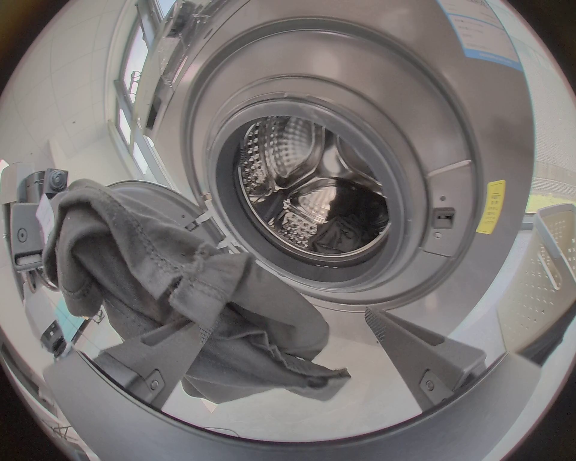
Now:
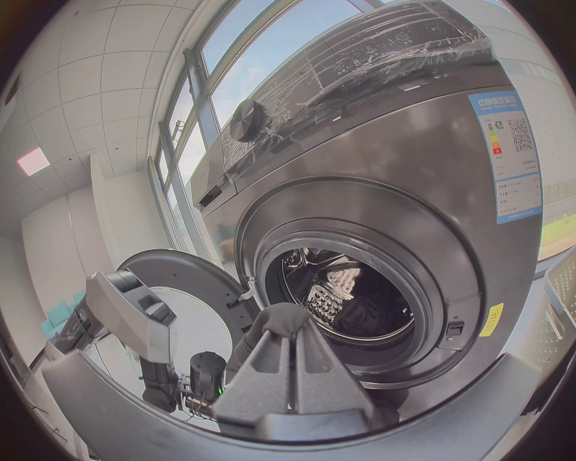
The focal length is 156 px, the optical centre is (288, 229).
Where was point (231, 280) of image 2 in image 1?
[185, 200]
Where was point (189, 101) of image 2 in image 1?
[143, 49]
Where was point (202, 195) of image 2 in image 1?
[146, 115]
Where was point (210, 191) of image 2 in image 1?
[152, 106]
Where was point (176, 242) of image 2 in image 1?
hidden
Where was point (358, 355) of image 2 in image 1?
[331, 273]
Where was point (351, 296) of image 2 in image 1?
[326, 221]
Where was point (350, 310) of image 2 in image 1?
[323, 232]
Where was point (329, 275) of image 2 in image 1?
[301, 199]
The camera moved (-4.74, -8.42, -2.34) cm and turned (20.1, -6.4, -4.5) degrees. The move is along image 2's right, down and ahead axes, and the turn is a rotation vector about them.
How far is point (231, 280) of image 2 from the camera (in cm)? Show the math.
Same point in image 1: (185, 200)
Lens distortion: too large to triangulate
Estimated depth: about 33.4 cm
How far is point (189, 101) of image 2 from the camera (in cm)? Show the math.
Same point in image 1: (143, 49)
Lens distortion: too large to triangulate
Estimated depth: about 131.8 cm
